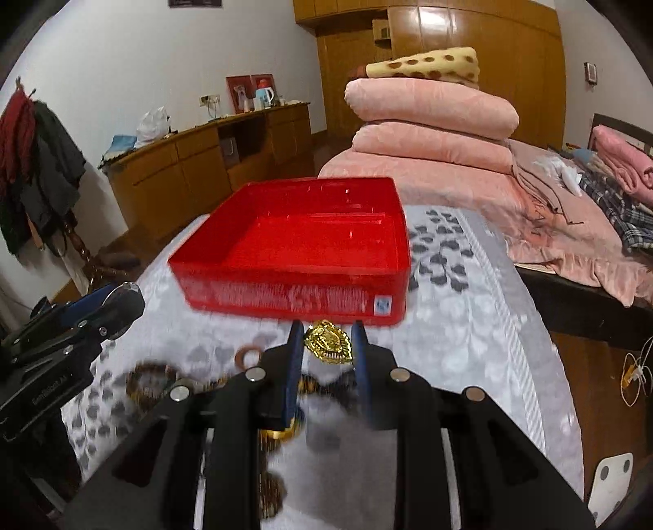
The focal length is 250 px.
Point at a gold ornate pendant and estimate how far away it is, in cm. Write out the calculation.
Location: (328, 342)
Opposite edges: (317, 357), (343, 330)
Size in the image = √((343 - 317)² + (357 - 330)²) = 37 px
True size ≈ 1.9 cm
Distance from the camera = focal length · true size / size in the image = 250 · 1.9 / 37 = 12.8 cm
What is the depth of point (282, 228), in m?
0.397
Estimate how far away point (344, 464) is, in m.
0.134
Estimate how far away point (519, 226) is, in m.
0.577
